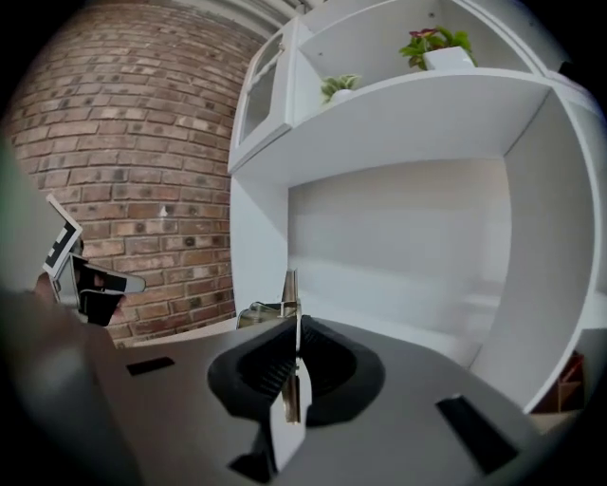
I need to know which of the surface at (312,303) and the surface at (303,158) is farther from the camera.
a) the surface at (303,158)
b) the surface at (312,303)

b

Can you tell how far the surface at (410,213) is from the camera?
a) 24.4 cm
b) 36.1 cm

b

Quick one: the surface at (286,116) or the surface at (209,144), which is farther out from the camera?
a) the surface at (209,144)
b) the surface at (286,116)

a

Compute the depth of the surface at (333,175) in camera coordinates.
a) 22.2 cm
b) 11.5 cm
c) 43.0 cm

c

